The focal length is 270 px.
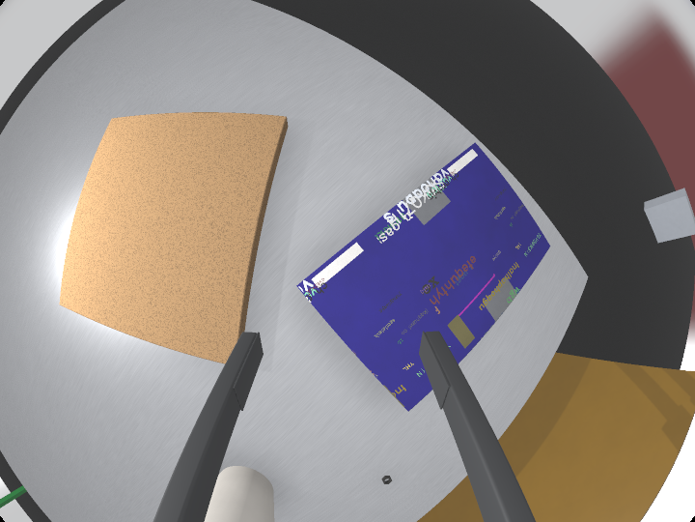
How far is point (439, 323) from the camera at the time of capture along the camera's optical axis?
0.210m

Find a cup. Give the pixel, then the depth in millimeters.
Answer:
(241, 497), 155 millimeters

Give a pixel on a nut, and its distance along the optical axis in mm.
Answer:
[386, 481], 221 mm

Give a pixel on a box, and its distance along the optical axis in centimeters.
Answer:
(430, 273), 21.4 centimeters

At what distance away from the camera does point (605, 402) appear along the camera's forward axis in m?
0.305

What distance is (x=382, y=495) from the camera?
0.220m

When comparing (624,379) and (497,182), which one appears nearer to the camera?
(497,182)

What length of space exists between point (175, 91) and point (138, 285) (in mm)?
254

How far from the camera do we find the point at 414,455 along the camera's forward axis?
9.08 inches

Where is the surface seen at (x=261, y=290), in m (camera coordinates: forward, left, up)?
(0.237, 0.079, -0.027)

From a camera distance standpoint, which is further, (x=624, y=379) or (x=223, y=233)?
(x=624, y=379)

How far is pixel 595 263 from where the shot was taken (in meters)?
1.189

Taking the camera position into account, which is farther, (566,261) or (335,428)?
(566,261)

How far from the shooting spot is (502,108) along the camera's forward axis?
1234mm

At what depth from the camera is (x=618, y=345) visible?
1.156 meters

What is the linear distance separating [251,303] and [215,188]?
0.367 feet

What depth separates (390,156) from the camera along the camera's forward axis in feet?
0.885

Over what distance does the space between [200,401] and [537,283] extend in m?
0.402

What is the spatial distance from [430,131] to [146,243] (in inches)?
12.99

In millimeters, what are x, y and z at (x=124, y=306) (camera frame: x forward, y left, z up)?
(197, 221, -45)
